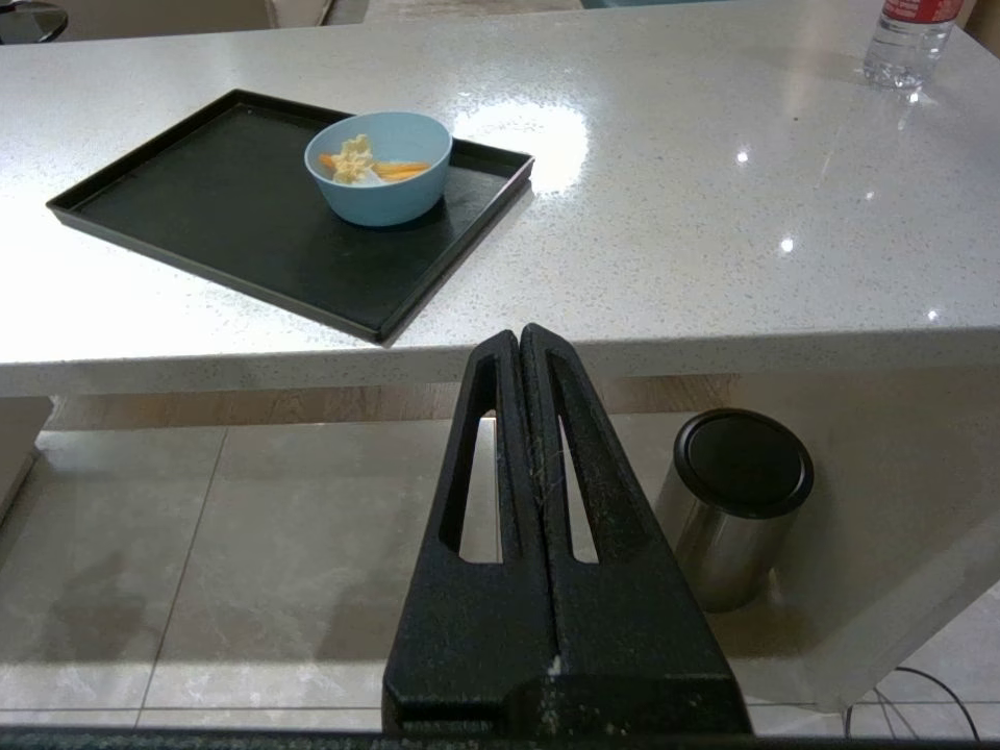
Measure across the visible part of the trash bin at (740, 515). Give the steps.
Actual size ~ 19.0 cm
Endpoints: (665, 478), (784, 537)
Size in the image = sqrt((784 - 665)**2 + (537 - 478)**2) = 133 px
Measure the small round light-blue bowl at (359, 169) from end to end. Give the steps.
Actual size ~ 11.3 cm
Endpoints: (307, 169), (447, 169)
Size in the image = 447 - 307 = 140 px
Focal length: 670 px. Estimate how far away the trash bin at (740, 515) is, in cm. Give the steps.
Depth = focal length * actual size / size in the image = 670 * 19.0 / 133 = 95.7 cm
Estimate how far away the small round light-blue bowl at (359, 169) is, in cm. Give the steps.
Depth = focal length * actual size / size in the image = 670 * 11.3 / 140 = 54.1 cm
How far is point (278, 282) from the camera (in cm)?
49.3
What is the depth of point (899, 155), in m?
0.58
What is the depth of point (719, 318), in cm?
45.6
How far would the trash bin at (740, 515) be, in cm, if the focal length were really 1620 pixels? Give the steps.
Depth = focal length * actual size / size in the image = 1620 * 19.0 / 133 = 231.4 cm
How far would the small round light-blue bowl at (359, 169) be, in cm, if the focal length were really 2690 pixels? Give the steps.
Depth = focal length * actual size / size in the image = 2690 * 11.3 / 140 = 217.1 cm
